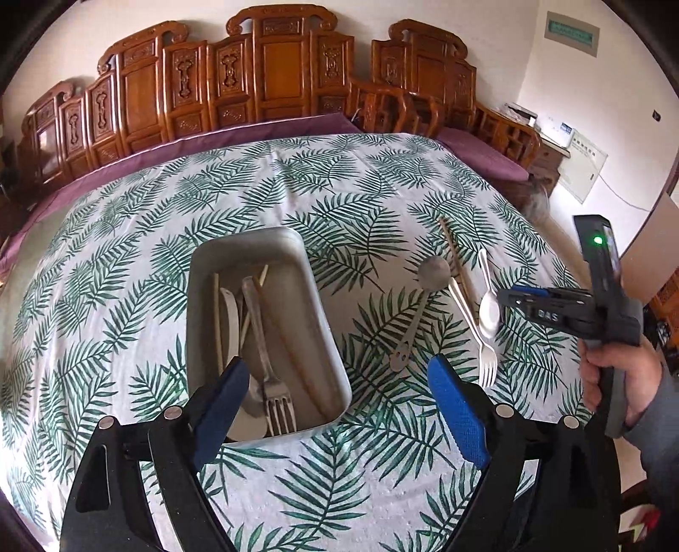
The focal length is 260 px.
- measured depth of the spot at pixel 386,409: 22.2 cm.
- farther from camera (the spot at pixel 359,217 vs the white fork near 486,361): The spot at pixel 359,217.
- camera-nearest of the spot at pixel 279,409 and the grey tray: The spot at pixel 279,409.
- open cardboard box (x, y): Can't see any open cardboard box.
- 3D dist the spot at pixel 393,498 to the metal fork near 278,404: 13.6 cm.
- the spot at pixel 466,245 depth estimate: 37.9 cm.
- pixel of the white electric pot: Not in view.
